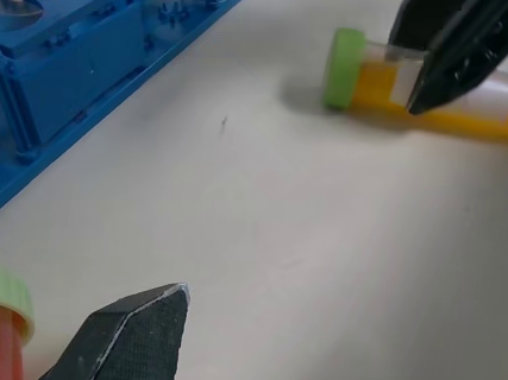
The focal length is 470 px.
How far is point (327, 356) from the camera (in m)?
0.14
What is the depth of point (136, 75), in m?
0.21
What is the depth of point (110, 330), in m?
0.07
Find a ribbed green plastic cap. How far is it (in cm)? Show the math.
Position in the image: (347, 50)
Opposite edges: (333, 107), (353, 30)
Size in the image = √((353 − 333)² + (107 − 30)²) = 80 px
Real size ≈ 3.3 cm
Distance = focal length × real size / size in the image = 470 × 3.3 / 80 = 19.4 cm
